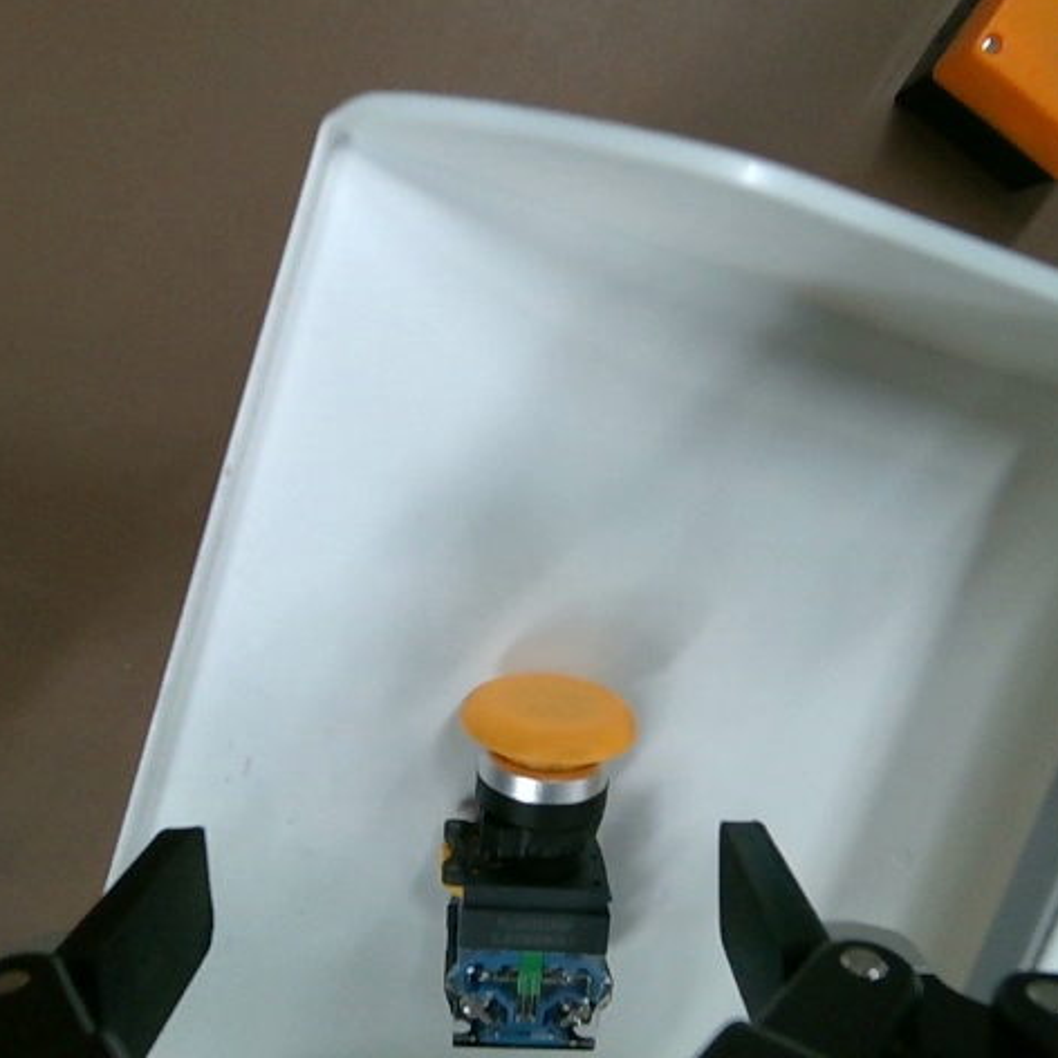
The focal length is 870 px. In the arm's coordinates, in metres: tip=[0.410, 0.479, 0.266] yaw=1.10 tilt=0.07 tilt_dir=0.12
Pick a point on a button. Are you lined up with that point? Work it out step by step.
Button: at (545, 722)
Going straight down, the gripper lands at: (467, 741)
Offset right in the image ~ 0.016 m
Offset up in the image ~ 0.016 m
Image right, in the arm's axes = (cos(yaw), sin(yaw)) = (cos(1.10), sin(1.10)) = (0.454, 0.891)
Image up, in the arm's axes = (-sin(yaw), cos(yaw)) = (-0.891, 0.454)
Move = offset right * image right + offset up * image up = 0.016 * (0.454, 0.891) + 0.016 * (-0.891, 0.454) = (-0.007, 0.022) m
Goal = tip + move = (0.410, 0.479) + (-0.007, 0.022) = (0.403, 0.501) m
Length of the move = sqrt((-0.007)**2 + 0.022**2) = 0.023 m
Lined up (within 0.02 m)? 0.023 >= 0.02, so no
